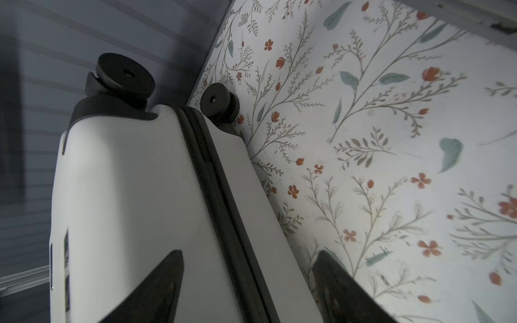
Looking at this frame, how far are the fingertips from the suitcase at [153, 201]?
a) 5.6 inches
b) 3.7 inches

b) 3.7 inches

